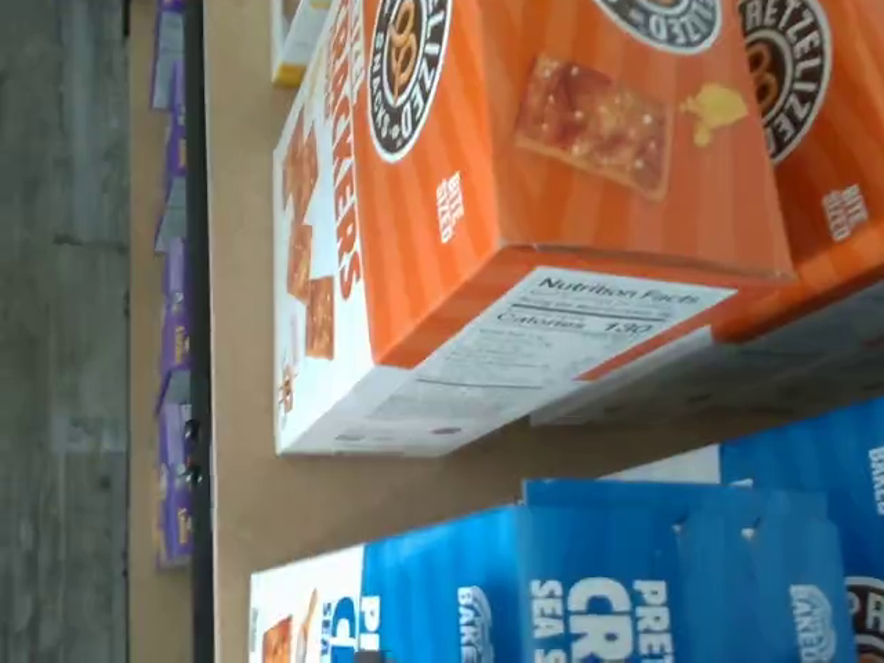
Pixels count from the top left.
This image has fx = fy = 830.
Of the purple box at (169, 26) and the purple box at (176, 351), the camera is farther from the purple box at (169, 26).
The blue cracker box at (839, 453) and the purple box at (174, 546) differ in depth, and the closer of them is the blue cracker box.
